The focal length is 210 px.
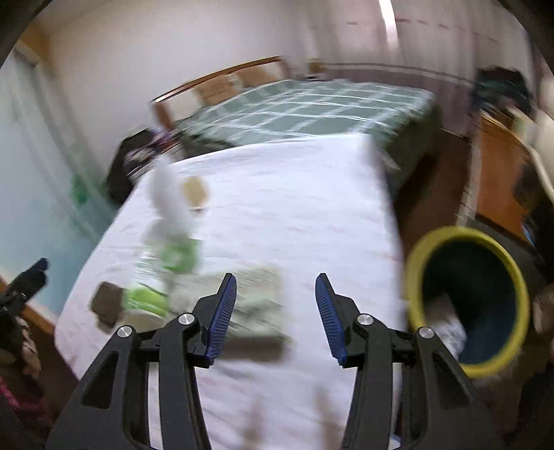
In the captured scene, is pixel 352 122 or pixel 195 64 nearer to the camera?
pixel 352 122

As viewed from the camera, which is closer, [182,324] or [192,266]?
[182,324]

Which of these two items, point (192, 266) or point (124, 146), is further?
point (124, 146)

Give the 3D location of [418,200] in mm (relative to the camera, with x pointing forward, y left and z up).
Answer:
(1293, -1054, 195)

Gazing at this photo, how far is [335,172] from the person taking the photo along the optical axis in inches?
13.40

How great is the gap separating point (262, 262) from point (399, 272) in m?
0.159

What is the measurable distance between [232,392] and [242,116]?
68.87 inches

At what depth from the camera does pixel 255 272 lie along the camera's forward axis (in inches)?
8.05

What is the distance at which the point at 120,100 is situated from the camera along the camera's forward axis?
4.980ft

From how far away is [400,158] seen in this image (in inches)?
37.80

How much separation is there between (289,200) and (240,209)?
8.0 cm

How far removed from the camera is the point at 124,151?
1.589 metres

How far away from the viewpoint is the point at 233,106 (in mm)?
1870

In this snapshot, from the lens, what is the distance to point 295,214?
296 mm

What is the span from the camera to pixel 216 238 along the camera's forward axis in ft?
0.997

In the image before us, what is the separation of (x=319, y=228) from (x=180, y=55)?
2.691 meters

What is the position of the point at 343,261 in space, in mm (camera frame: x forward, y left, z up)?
(224, -76, -38)

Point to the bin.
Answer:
(467, 301)
